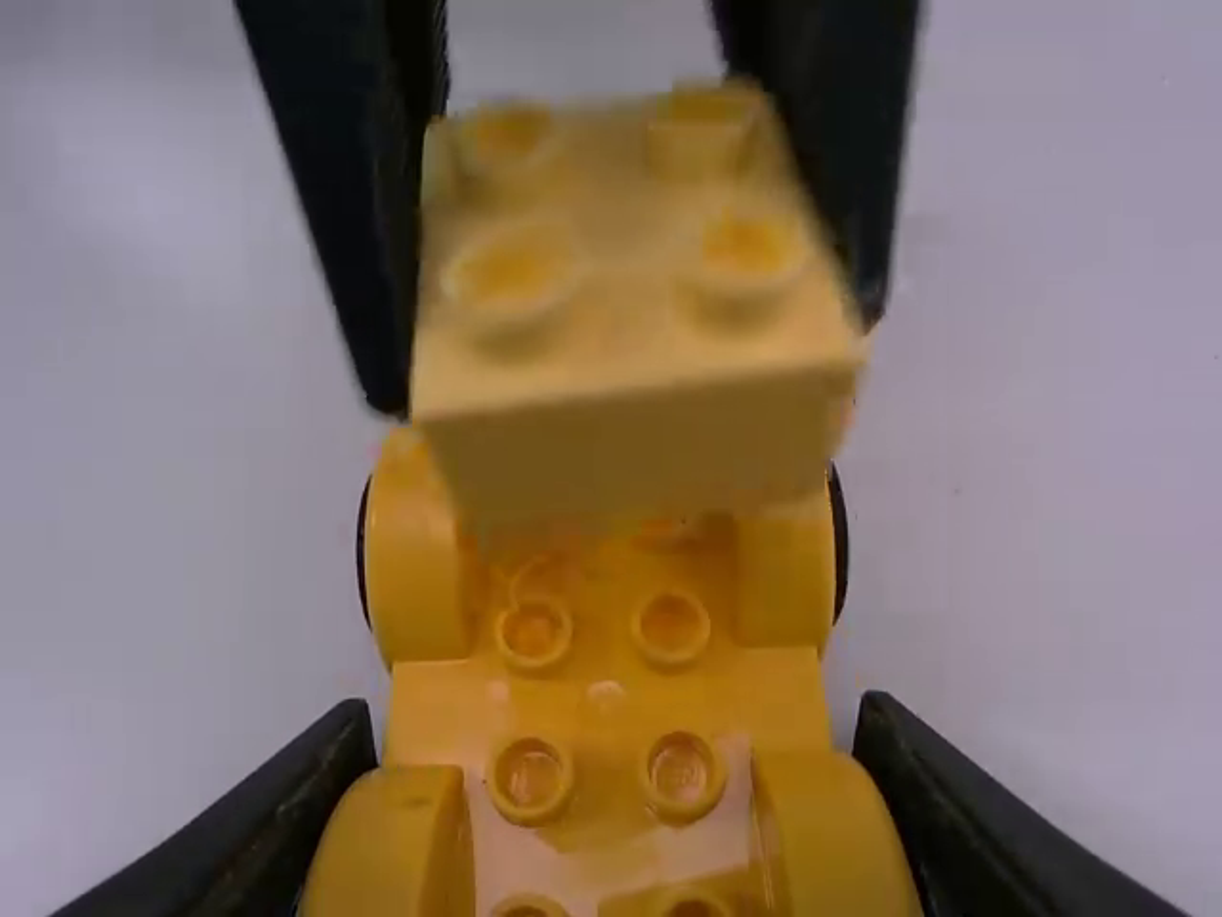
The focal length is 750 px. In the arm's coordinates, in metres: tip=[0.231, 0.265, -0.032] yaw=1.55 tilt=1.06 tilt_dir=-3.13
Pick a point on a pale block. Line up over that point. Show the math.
Pale block: at (621, 365)
Spot straight below the gripper: (618, 742)
Offset right in the picture ≈ 0.003 m
Offset up in the picture ≈ 0.011 m
Picture right, in the arm's axes = (cos(yaw), sin(yaw)) = (cos(1.55), sin(1.55)) = (0.021, 1.000)
Picture up, in the arm's axes = (-sin(yaw), cos(yaw)) = (-1.000, 0.021)
Move = offset right × picture right + offset up × picture up = 0.003 × (0.021, 1.000) + 0.011 × (-1.000, 0.021) = (-0.011, 0.003) m
Target = tip + move = (0.231, 0.265) + (-0.011, 0.003) = (0.220, 0.268) m
Distance to move = √((-0.011)² + 0.003²) = 0.011 m
Lined up before the move (within 0.02 m)? 0.011 < 0.02, so yes
